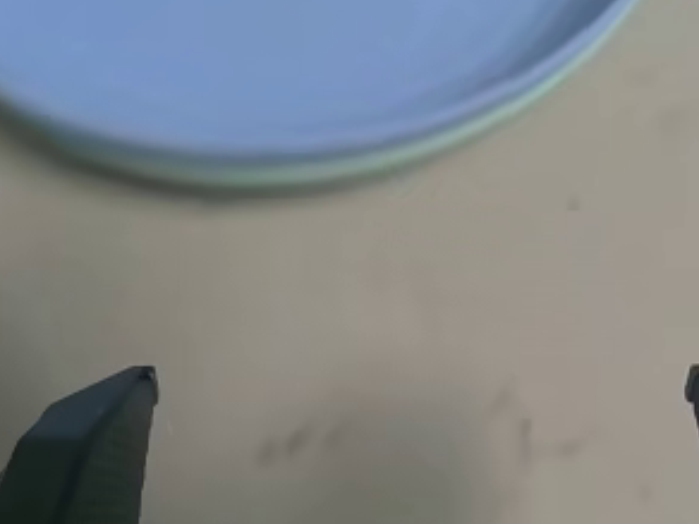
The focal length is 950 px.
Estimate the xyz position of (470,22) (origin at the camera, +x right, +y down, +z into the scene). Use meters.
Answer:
(0.030, -0.060, 0.244)

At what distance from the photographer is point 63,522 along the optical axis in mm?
90

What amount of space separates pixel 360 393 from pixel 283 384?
1.7 cm

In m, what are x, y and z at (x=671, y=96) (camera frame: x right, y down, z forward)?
(0.081, -0.041, 0.241)

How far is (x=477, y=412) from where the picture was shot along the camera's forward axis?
0.208 m

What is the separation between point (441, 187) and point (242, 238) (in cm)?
4.9

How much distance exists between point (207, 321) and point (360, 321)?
0.116 feet

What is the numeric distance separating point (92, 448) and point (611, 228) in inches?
6.18

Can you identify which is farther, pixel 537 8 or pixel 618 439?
pixel 537 8

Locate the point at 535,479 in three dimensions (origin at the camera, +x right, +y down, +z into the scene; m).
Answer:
(0.040, 0.047, 0.201)

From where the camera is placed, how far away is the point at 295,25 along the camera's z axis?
24.7 centimetres

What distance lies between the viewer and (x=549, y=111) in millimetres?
240

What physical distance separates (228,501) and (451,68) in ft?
0.387

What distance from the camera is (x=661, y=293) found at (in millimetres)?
219

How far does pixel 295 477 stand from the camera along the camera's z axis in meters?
0.202

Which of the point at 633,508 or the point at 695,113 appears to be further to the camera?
the point at 695,113

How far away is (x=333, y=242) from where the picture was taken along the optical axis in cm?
22.6

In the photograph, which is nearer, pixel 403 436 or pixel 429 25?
pixel 403 436

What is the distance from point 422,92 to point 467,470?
0.093 m

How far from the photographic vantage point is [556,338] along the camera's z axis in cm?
21.5

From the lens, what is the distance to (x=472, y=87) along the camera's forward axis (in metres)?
0.235
